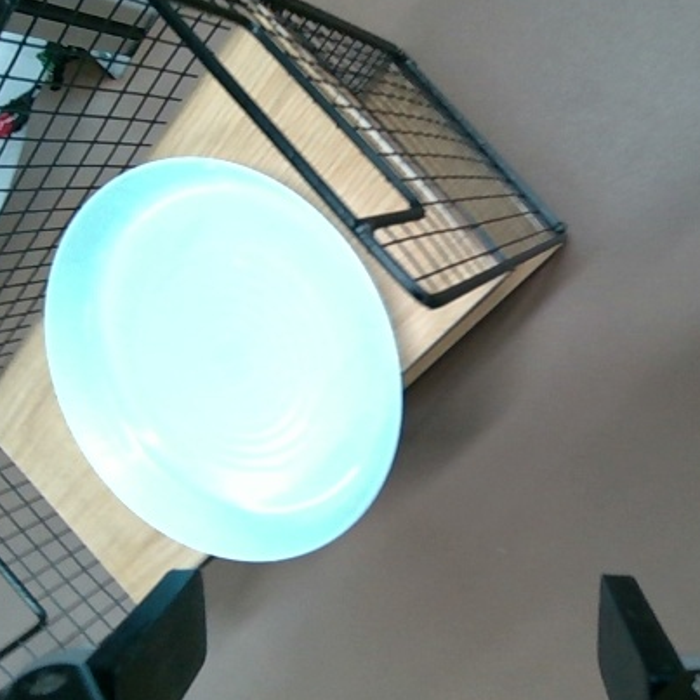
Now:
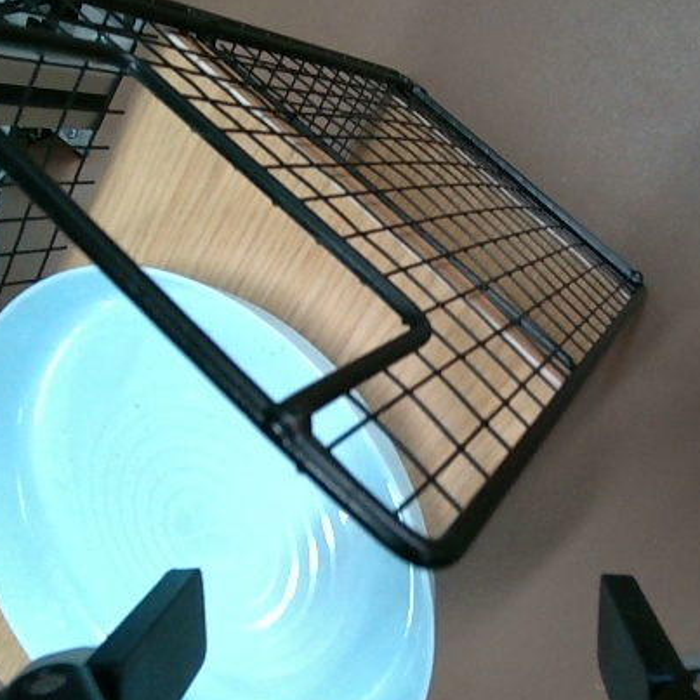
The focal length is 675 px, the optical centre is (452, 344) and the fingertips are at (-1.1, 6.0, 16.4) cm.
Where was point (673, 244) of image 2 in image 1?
[589, 204]
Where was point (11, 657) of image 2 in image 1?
[49, 467]
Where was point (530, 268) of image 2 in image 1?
[484, 200]
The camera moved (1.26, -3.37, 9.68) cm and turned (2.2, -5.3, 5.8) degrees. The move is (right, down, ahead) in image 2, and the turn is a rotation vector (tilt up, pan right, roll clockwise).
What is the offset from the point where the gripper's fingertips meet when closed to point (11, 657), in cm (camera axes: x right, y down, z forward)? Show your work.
In image 1: (49, 467)
Lens distortion: small
Corrected for the turn = (49, 467) rotated by (-2.2, 5.3, -5.8) degrees = (141, 523)
Shift in y = 523 − 657 = -134 px
Pixels from centre = 523 − 344 = 179 px
Depth = (focal length × move down − pixels from centre × move ahead) / shift = (675 × (-3.37) − 179 × 9.68) / (-134) = (-2274.75 − 1732.72) / (-134) = -4007.47 / (-134) = 29.9 cm
Right of the camera ≈ -19.8 cm
Down from the camera ≈ 14.1 cm
From the fingertips = (right, down, depth) − fingertips = (-19.8, 14.1, 29.9) − (-1.1, 6.0, 16.4) = (-18.7, 8.1, 13.5) cm
Between the fingers? no
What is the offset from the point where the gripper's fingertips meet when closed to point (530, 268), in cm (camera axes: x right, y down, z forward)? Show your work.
In image 1: (484, 200)
Lens distortion: small
Corrected for the turn = (484, 200) rotated by (-2.2, 5.3, -5.8) degrees = (533, 220)
Shift in y = 220 − 268 = -48 px
Pixels from centre = 220 − 344 = -124 px
Depth = (focal length × move down − pixels from centre × move ahead) / shift = (675 × (-3.37) − (-124) × 9.68) / (-48) = (-2274.75 − (-1200.32)) / (-48) = -1074.43 / (-48) = 22.4 cm
Right of the camera = (x − centre x) × depth / focal length = (530 − 452) × 22.4 / 675 = 2.6 cm
Down from the camera = (y − centre y) × depth / focal length = (268 − 344) × 22.4 / 675 = -2.5 cm
From the fingertips = (right, down, depth) − fingertips = (2.6, -2.5, 22.4) − (-1.1, 6.0, 16.4) = (3.7, -8.5, 6.0) cm
Between the fingers? no
